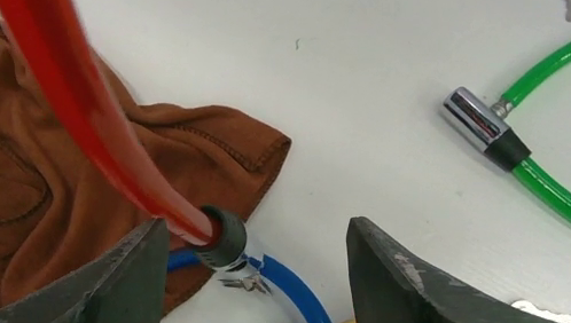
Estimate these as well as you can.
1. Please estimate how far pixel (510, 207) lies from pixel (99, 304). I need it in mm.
273 mm.
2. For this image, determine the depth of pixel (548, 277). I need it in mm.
281 mm.
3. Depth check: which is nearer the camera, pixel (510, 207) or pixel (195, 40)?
Pixel (510, 207).
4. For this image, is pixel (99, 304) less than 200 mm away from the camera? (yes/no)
Yes.
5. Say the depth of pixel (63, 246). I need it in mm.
307 mm.
